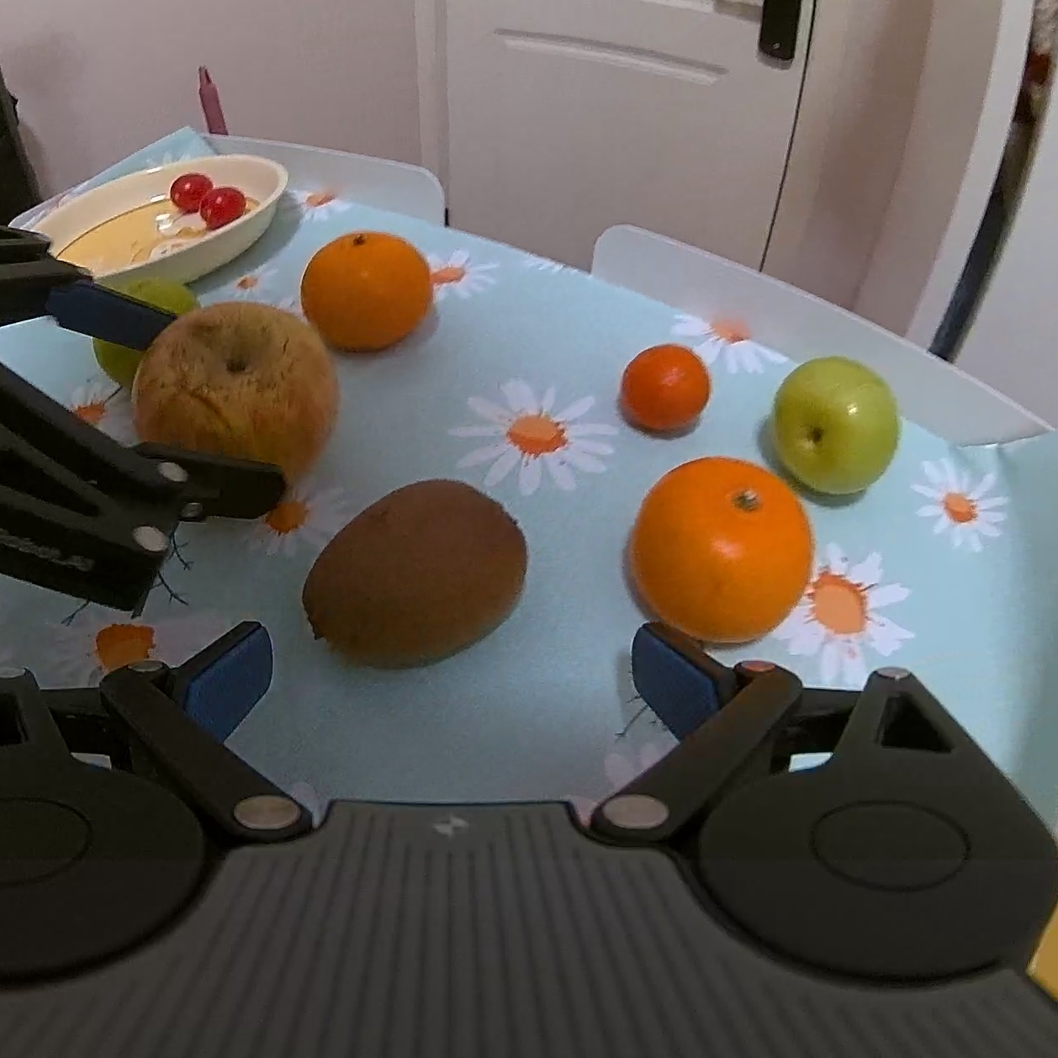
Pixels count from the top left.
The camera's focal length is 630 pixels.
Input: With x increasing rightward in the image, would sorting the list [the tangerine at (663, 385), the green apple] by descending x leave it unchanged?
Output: no
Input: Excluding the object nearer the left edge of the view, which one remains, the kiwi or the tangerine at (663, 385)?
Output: the tangerine
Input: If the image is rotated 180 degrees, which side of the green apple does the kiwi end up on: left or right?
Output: right
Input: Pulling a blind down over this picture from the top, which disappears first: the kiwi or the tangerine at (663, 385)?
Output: the tangerine
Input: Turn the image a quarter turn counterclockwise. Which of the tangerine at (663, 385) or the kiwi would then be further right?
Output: the kiwi
